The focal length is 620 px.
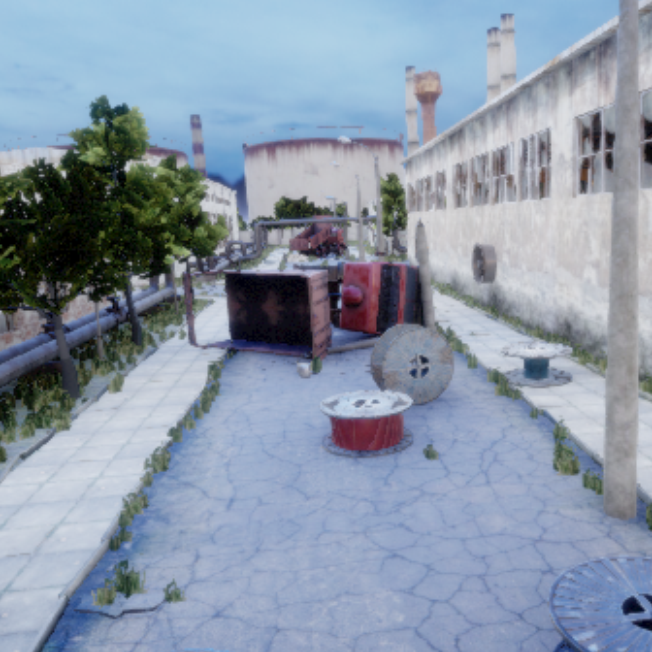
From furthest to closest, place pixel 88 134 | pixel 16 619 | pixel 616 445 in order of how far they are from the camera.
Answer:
pixel 88 134 > pixel 616 445 > pixel 16 619

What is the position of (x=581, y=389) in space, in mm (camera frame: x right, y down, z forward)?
(7191, 1769, 16720)

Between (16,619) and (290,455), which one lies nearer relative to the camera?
(16,619)

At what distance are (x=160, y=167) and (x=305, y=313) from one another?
19061 millimetres

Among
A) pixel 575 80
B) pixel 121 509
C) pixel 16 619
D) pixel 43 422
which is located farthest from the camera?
pixel 575 80

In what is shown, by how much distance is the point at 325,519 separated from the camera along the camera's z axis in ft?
34.5

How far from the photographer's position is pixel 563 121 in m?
21.0

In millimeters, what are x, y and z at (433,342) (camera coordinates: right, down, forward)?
(2920, 440, 16222)

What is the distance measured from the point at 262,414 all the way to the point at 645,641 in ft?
39.3

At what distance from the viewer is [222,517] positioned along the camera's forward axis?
35.9 ft

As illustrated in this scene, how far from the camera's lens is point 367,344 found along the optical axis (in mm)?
23984

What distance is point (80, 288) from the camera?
19.2 metres

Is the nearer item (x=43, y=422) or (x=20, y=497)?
(x=20, y=497)

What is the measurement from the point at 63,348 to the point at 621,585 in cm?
1703

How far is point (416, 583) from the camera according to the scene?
842 centimetres

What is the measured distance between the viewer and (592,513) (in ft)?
32.3

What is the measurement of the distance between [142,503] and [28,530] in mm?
1849

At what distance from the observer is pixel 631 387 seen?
9.22 m

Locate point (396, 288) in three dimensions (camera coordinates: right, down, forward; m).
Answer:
(2.97, -1.52, 24.90)

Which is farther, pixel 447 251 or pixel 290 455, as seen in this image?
pixel 447 251

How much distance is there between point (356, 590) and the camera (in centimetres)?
839

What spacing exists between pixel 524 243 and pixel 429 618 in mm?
20810

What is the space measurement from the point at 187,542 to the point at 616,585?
6508 mm
